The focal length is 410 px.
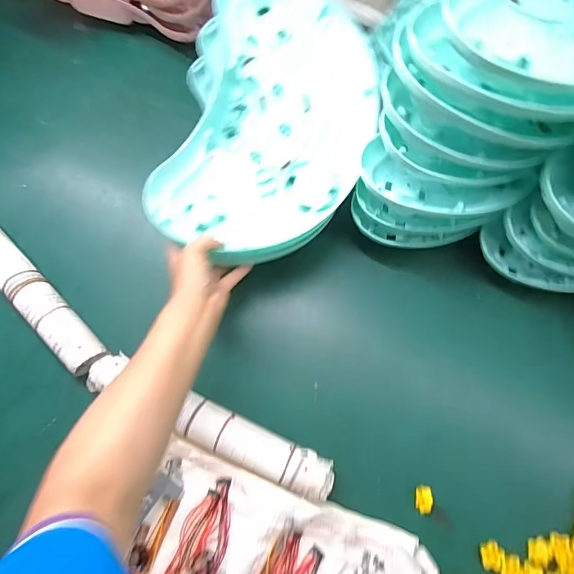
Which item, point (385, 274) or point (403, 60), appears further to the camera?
point (385, 274)

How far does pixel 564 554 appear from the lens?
0.447 metres

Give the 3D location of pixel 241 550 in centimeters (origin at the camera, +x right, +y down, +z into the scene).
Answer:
(-5.0, 30.3, 46.4)

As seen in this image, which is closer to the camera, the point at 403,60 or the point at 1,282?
the point at 403,60

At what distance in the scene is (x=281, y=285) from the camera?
0.572 metres

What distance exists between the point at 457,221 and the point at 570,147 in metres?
0.145

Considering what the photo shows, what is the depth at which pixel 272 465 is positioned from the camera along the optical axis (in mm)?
481

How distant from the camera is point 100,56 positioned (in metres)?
0.704

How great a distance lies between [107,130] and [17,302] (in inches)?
11.44

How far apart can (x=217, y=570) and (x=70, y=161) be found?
597 millimetres

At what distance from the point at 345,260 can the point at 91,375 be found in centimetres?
36.0

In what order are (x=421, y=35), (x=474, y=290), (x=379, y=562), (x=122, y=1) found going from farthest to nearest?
1. (x=122, y=1)
2. (x=474, y=290)
3. (x=379, y=562)
4. (x=421, y=35)

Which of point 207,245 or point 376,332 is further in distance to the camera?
point 376,332

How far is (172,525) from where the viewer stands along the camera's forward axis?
48.1 cm

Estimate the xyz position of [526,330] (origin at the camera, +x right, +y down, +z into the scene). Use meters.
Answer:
(0.332, 0.061, 0.541)

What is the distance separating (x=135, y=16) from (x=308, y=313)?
0.545m

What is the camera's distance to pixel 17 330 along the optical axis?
58.6 cm

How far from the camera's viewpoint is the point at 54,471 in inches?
12.99

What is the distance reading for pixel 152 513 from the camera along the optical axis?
1.615ft

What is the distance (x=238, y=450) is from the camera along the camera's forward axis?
487 millimetres

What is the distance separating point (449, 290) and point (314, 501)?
0.327m

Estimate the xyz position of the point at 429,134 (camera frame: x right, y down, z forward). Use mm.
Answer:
(149, -158, 423)

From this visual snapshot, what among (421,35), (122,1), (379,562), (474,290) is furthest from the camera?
(122,1)
